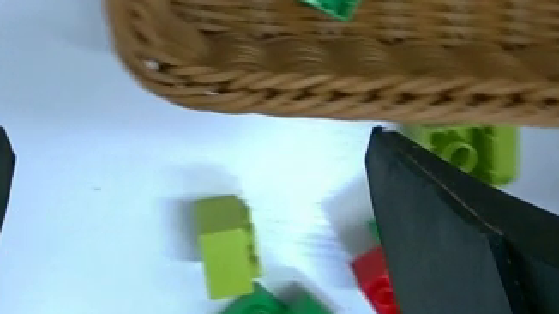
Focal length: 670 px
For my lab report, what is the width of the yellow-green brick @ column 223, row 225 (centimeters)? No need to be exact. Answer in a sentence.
The width across the yellow-green brick @ column 223, row 225 works out to 2 centimeters.
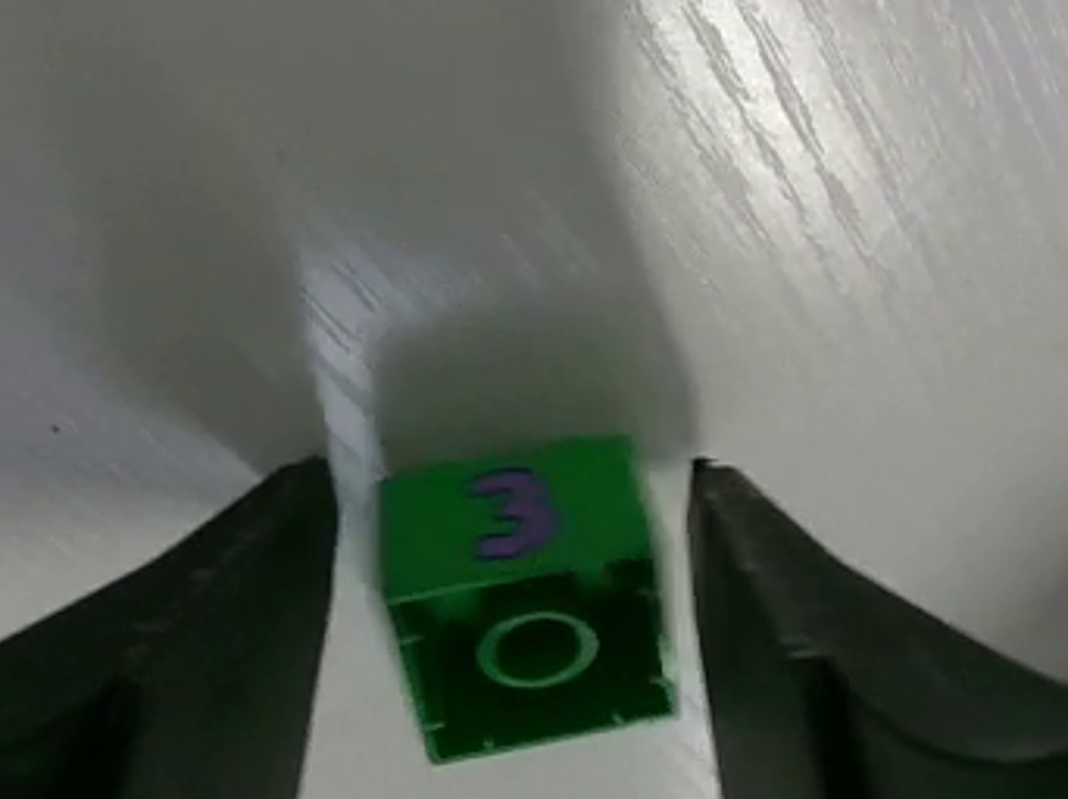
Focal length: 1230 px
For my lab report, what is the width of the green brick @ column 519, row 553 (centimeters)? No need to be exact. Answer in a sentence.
The width across the green brick @ column 519, row 553 works out to 3 centimeters.
